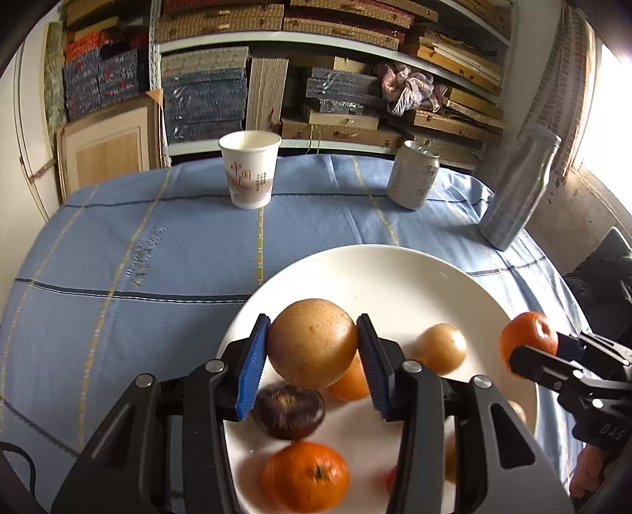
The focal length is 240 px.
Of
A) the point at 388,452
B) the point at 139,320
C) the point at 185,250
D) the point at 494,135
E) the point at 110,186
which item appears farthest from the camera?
the point at 494,135

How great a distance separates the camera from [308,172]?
0.367 meters

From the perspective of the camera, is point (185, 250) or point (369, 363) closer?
point (369, 363)

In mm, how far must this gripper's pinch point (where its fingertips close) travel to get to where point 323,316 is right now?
25

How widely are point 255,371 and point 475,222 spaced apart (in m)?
0.417

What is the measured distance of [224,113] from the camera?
35.78 inches

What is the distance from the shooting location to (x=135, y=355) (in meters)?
0.147

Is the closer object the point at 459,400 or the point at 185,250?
the point at 459,400

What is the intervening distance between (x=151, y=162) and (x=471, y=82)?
169.4 centimetres

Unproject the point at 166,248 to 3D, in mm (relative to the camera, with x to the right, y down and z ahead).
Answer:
(-157, -13, 229)

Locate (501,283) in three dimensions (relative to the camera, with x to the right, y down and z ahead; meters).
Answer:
(0.254, 0.031, 0.253)

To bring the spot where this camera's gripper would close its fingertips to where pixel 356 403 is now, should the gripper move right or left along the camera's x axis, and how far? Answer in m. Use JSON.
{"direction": "right", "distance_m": 0.031}

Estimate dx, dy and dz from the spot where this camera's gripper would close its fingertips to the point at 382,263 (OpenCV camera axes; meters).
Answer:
(0.063, -0.033, 0.081)

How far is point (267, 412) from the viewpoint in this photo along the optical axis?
0.111 metres

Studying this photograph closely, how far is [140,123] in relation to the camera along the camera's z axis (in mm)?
718

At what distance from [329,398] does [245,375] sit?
0.092 m

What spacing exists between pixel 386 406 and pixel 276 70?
118.7cm

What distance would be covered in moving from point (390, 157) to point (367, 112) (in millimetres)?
297

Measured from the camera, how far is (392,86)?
0.885m

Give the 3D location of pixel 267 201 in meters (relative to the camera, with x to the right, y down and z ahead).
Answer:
(-0.057, -0.076, 0.299)

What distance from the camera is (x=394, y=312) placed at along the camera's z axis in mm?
200

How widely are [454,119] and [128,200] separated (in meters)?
1.404

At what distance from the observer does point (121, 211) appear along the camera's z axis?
0.263 metres

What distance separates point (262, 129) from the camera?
1.019m

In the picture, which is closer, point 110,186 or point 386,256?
point 386,256

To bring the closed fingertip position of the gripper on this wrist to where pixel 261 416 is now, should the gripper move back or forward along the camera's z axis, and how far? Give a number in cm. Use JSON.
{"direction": "back", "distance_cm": 2.2}

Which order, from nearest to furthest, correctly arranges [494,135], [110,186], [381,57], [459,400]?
[459,400], [110,186], [381,57], [494,135]
